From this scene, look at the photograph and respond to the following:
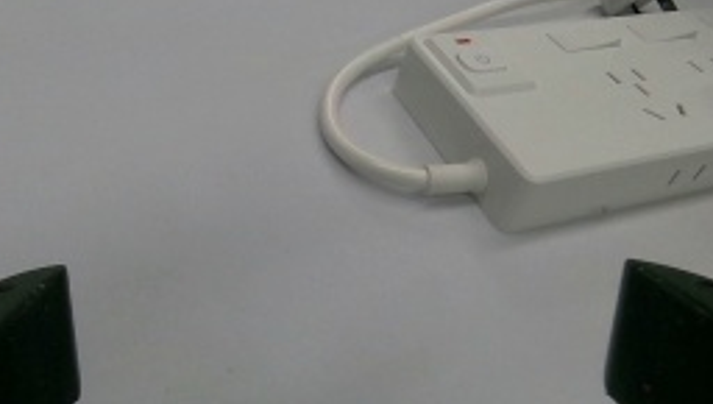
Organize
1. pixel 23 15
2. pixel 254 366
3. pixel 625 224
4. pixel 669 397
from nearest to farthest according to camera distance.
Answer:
1. pixel 669 397
2. pixel 254 366
3. pixel 625 224
4. pixel 23 15

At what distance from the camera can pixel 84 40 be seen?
9.78 inches

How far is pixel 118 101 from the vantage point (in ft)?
0.737

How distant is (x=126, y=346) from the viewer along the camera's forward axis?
15.4cm

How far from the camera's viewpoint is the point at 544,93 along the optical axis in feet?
0.773

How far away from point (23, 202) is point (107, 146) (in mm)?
36

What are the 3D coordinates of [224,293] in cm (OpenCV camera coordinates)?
(-3.9, 2.7, 17.3)

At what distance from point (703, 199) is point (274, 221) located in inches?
6.61

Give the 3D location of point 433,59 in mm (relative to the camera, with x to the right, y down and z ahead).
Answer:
(28, -53, 237)

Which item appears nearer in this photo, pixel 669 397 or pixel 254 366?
pixel 669 397

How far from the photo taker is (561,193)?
20.9cm

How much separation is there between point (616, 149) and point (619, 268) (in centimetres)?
4.1

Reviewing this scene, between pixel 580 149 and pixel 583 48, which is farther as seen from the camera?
pixel 583 48

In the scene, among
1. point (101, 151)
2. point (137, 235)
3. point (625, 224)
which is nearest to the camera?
point (137, 235)

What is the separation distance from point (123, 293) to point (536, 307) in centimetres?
12.5

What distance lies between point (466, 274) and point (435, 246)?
0.014 m

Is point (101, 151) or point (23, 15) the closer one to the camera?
point (101, 151)

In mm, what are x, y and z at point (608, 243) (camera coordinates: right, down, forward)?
(86, 15, 221)

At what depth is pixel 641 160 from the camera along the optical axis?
0.722ft

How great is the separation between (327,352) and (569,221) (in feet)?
0.354

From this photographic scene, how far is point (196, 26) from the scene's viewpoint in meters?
0.271

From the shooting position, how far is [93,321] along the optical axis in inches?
6.17

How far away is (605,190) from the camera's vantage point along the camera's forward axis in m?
0.220
